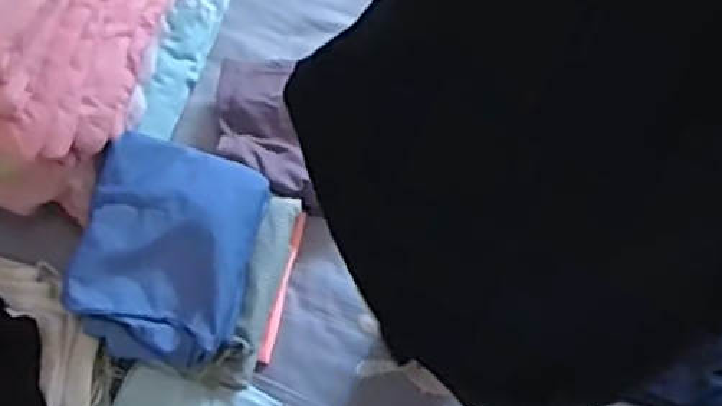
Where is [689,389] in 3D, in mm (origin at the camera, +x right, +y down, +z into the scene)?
(399, 226, 1044)

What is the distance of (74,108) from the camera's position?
2.972ft

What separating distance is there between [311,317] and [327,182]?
2.105 ft

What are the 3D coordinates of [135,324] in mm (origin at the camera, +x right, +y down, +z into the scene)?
(-243, 132, 959)

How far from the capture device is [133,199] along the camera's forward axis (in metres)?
0.974

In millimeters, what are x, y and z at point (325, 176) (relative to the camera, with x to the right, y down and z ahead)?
(-16, -12, 417)

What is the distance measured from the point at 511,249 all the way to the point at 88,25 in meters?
0.641

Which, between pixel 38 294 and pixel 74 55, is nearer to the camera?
pixel 74 55

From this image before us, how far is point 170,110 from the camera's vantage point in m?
1.116

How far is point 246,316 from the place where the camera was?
39.30 inches

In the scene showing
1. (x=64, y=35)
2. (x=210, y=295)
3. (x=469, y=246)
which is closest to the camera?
(x=469, y=246)

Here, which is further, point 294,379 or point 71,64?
point 294,379

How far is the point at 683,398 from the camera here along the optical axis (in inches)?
41.09

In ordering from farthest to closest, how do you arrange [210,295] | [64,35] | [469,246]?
[210,295] → [64,35] → [469,246]

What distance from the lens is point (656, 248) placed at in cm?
39.2

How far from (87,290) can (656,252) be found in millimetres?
701

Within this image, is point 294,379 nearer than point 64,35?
No

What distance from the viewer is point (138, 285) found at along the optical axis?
3.188ft

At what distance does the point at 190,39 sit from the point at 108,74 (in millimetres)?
210

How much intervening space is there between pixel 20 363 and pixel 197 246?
224 millimetres

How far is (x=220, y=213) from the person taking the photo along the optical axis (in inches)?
38.32

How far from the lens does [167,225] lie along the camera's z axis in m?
0.972

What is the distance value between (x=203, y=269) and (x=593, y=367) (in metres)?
0.613
